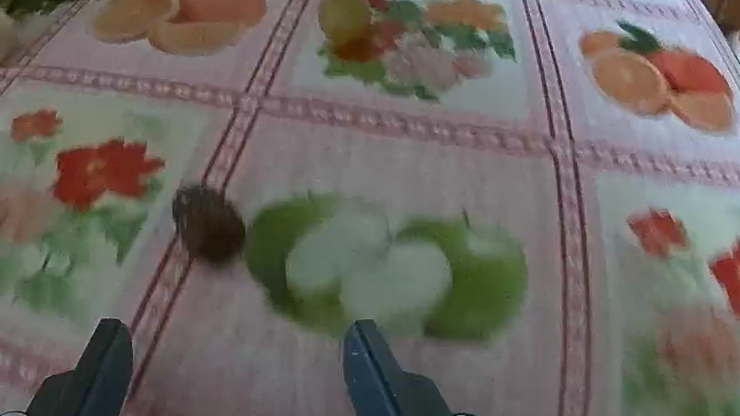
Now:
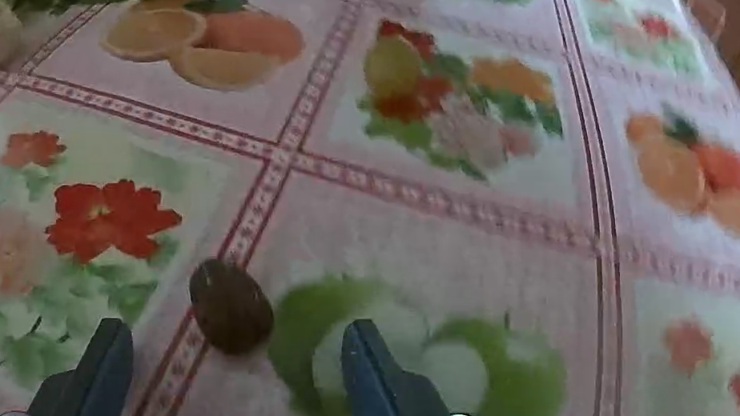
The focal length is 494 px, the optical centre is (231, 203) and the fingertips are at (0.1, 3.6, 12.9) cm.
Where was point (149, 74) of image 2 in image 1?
[131, 51]
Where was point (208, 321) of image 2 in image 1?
[189, 237]
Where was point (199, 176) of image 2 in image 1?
[179, 127]
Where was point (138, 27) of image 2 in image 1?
[119, 14]
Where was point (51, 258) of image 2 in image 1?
[56, 208]
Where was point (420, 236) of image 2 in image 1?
[379, 154]
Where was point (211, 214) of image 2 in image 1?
[191, 156]
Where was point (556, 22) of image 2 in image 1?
out of view
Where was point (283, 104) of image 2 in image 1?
[250, 60]
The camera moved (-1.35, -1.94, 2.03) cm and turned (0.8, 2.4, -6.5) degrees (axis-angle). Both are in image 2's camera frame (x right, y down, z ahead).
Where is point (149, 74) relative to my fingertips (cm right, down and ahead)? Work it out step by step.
Same point in image 1: (131, 51)
Lens distortion: too large to triangulate
Depth by eye ≈ 19.3 cm
Right of the camera ≈ -3.3 cm
Down from the camera ≈ -5.2 cm
Offset = (right, down, depth) - fingertips = (-3.3, -5.2, 19.3) - (0.1, 3.6, 12.9) = (-3.4, -8.8, 6.4) cm
Between the fingers? no
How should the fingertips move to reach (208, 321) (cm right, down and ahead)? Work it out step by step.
Same point in image 1: (189, 237)
Lens distortion: small
With the camera's turn undone = (189, 237) rotated by (-0.8, -2.4, 6.5) degrees = (164, 238)
Disparity in y = 238 - 321 = -83 px
Pixels from centre = 238 - 203 = 35 px
Depth = (focal length * move down - pixels from centre * move ahead) / disparity = (494 * (-1.94) - 35 * 2.03) / (-83) = (-958.36 - 71.05) / (-83) = -1029.41 / (-83) = 12.4 cm
Right of the camera = (x - centre x) * depth / focal length = (208 - 231) * 12.4 / 494 = -0.6 cm
Down from the camera = (y - centre y) * depth / focal length = (321 - 203) * 12.4 / 494 = 3.0 cm
Offset = (right, down, depth) - fingertips = (-0.6, 3.0, 12.4) - (0.1, 3.6, 12.9) = (-0.7, -0.6, -0.5) cm
Between the fingers? yes
